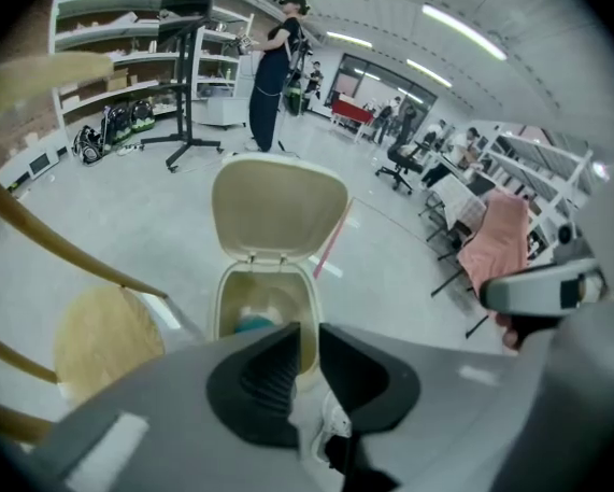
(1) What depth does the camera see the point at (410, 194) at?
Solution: Approximately 2.287 m
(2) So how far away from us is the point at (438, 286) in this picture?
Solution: Approximately 1.131 m
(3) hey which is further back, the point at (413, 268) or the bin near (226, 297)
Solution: The point at (413, 268)
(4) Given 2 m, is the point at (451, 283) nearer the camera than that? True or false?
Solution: True
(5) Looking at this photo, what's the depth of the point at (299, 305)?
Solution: Approximately 0.400 m
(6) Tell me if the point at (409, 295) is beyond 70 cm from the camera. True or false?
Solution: True
